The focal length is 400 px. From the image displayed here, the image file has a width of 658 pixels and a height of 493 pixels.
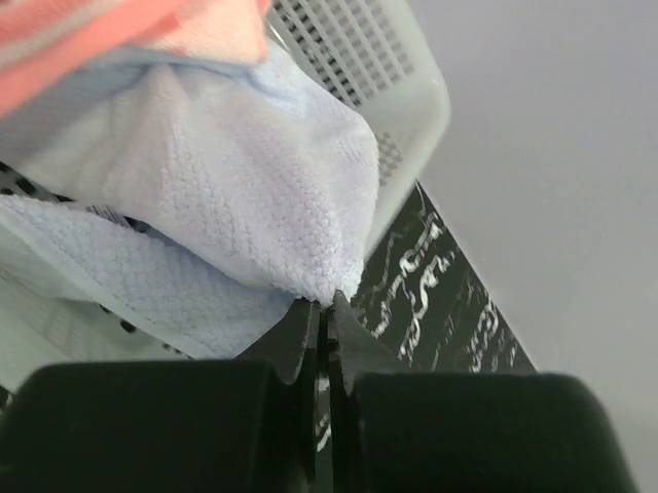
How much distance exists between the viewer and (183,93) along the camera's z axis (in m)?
0.168

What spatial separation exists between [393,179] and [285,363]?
0.750 ft

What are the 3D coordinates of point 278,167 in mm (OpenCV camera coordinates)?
(-20, -31, 153)

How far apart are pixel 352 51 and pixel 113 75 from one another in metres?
0.231

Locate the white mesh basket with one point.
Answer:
[406,98]

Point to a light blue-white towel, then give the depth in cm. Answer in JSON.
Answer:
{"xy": [236, 185], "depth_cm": 14.9}

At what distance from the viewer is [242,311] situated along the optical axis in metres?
0.159

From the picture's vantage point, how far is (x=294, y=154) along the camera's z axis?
0.156 metres

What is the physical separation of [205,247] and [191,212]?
0.047 feet

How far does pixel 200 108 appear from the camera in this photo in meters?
0.166

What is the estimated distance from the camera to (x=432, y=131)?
12.97 inches

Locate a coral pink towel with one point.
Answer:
(123, 31)

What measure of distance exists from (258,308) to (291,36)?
29.8 centimetres

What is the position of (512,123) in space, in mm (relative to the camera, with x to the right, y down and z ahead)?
(174, -121, 380)

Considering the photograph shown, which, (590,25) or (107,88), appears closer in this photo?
(107,88)

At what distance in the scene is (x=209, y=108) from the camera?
167mm

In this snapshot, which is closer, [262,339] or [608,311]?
[262,339]

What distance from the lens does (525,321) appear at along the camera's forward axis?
1.858 ft

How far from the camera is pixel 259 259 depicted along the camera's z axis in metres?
0.137

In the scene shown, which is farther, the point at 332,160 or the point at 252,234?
the point at 332,160
